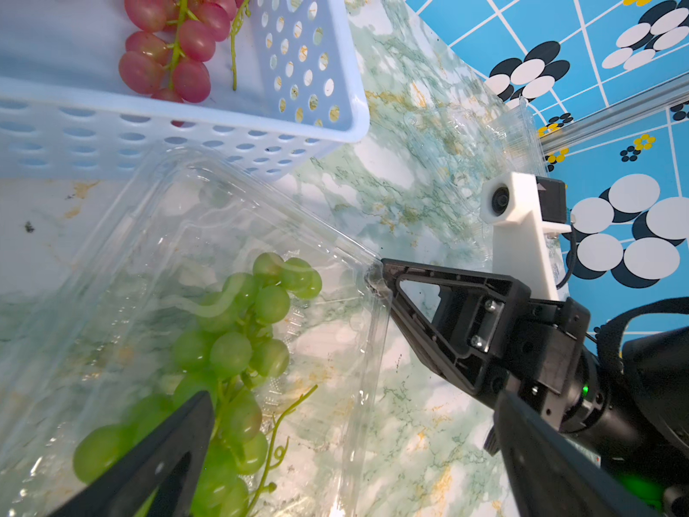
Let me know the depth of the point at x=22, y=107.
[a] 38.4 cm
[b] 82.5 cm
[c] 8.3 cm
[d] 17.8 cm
[c]
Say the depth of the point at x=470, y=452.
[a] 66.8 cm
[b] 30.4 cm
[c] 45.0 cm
[b]
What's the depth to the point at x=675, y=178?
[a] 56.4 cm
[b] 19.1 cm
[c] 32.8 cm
[a]
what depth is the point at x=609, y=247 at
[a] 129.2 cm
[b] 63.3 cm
[b]
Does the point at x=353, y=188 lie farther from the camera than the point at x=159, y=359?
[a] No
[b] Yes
[b]
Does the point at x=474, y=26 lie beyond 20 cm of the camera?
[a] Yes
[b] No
[a]
